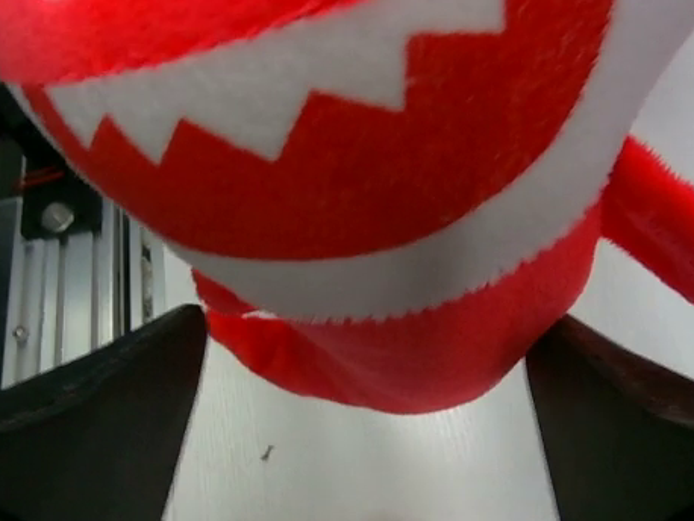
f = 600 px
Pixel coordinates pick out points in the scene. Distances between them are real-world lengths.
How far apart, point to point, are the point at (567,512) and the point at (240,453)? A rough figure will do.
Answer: approx 37 centimeters
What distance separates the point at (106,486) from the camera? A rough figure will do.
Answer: Around 10 centimeters.
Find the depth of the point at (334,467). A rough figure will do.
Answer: The camera is 44 centimeters from the point at (334,467).
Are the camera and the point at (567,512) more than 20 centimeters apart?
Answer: No.
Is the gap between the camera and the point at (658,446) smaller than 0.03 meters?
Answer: No.
